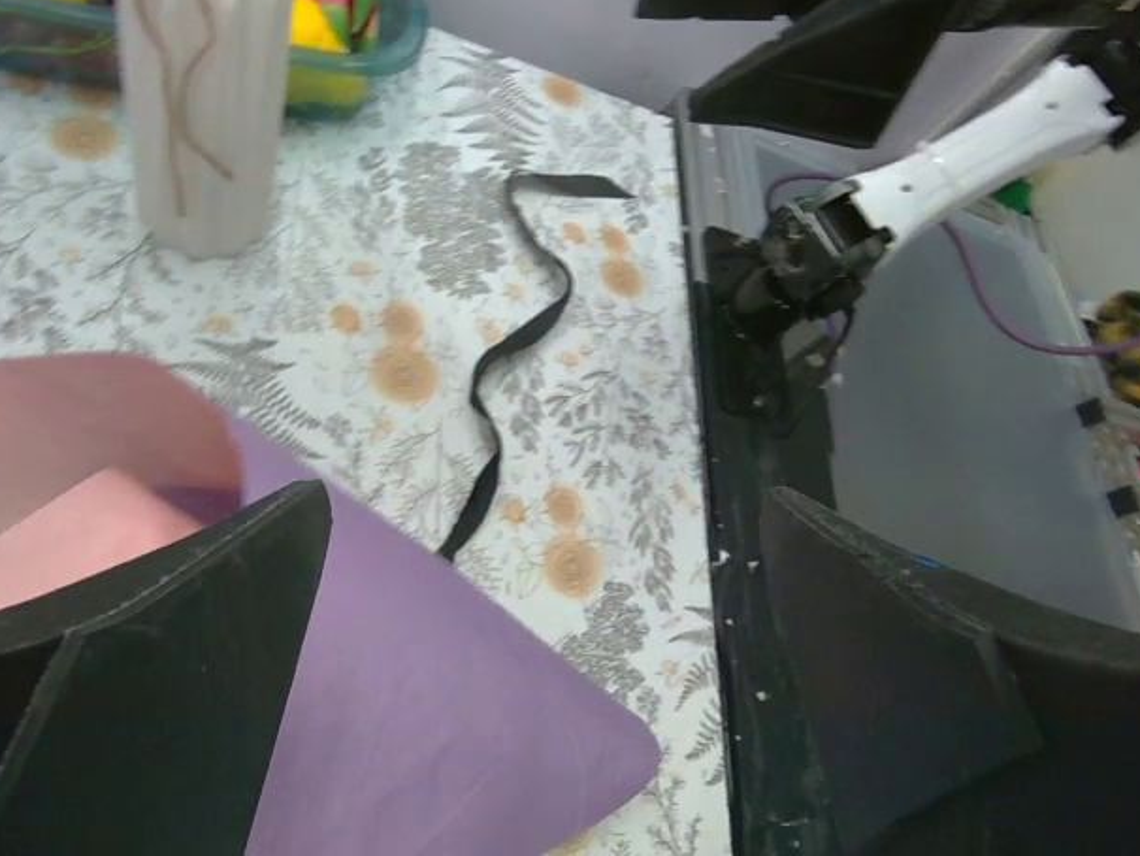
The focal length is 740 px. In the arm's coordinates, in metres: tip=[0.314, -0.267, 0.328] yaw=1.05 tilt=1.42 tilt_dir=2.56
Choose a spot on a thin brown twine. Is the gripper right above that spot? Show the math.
Thin brown twine: pixel (176, 100)
Where the gripper would land: (388, 649)
Error right in the picture: about -0.135 m
Error up in the picture: about 0.258 m
Picture right, in the arm's axes = (cos(yaw), sin(yaw)) = (cos(1.05), sin(1.05)) = (0.498, 0.867)
Picture up, in the arm's axes = (-sin(yaw), cos(yaw)) = (-0.867, 0.498)
Move = error right * picture right + error up * picture up = -0.135 * (0.498, 0.867) + 0.258 * (-0.867, 0.498) = (-0.291, 0.011) m
Target = tip + move = (0.314, -0.267) + (-0.291, 0.011) = (0.023, -0.256) m
Length of the move = sqrt((-0.291)^2 + 0.011^2) = 0.291 m
Lined up (within 0.02 m)? 0.291 >= 0.02, so no
